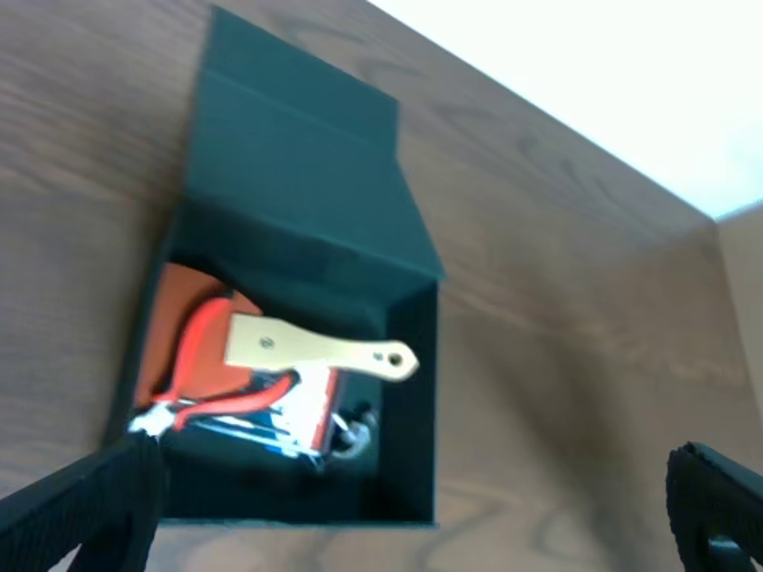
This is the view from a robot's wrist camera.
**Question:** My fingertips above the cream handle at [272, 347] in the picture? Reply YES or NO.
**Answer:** NO.

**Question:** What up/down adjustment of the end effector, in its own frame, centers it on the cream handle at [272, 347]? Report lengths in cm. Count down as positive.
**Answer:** 11.0

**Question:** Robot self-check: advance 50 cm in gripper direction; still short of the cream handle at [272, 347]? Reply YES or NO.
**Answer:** NO.

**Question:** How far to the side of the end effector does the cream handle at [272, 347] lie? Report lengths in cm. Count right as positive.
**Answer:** -9.5

